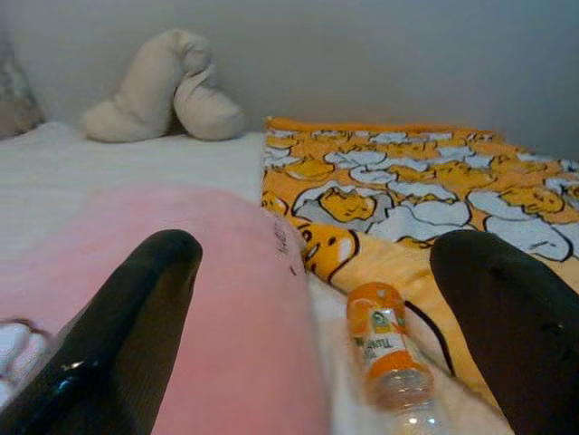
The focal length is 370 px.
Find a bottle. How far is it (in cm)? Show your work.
Location: (399, 380)
Endpoints: (363, 371), (419, 355)
Size in pixels = √((419 - 363)² + (371 - 355)²) = 58 px
True size ≈ 4.7 cm
Distance from the camera = focal length × true size / size in pixels = 370 × 4.7 / 58 = 30.0 cm
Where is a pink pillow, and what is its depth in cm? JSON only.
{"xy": [246, 376], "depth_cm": 18.8}
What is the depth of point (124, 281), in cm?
7.2
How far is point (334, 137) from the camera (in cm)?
110.7
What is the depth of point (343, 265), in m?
0.439
